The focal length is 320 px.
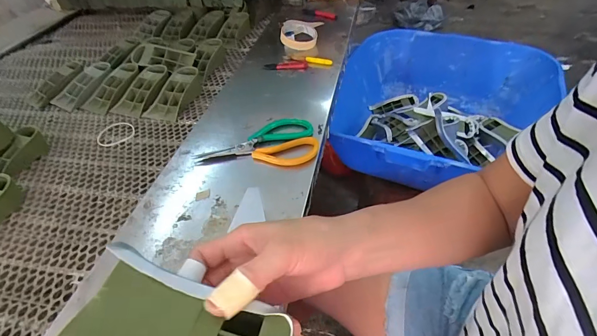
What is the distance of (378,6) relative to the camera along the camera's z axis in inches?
84.35

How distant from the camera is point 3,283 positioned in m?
0.41

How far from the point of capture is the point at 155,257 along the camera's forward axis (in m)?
0.39

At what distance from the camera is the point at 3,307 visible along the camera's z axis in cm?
38.4

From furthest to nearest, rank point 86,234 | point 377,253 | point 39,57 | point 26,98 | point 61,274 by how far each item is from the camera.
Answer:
point 39,57 → point 26,98 → point 86,234 → point 61,274 → point 377,253

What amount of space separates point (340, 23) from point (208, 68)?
38.4 cm

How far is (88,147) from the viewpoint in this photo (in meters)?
0.60

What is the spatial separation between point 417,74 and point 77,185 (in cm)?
95.6

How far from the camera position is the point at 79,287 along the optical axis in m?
0.37

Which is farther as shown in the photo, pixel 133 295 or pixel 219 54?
pixel 219 54

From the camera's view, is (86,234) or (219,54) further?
(219,54)

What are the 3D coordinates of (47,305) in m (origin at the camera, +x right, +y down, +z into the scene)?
(-0.296, 0.161, 0.377)

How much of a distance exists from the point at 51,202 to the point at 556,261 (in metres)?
0.62

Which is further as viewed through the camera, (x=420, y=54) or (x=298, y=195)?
(x=420, y=54)

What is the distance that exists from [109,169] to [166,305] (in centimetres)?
43.6

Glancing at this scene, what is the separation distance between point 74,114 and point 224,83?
12.57 inches

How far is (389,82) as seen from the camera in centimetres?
104.1

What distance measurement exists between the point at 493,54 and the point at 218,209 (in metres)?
0.92

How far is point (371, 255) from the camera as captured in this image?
0.827 ft

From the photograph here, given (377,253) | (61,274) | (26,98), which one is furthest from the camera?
(26,98)

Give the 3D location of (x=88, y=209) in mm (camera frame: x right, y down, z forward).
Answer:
(-316, 62, 483)

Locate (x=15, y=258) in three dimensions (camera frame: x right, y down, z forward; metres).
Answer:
(-0.383, 0.123, 0.435)

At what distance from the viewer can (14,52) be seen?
0.90 m
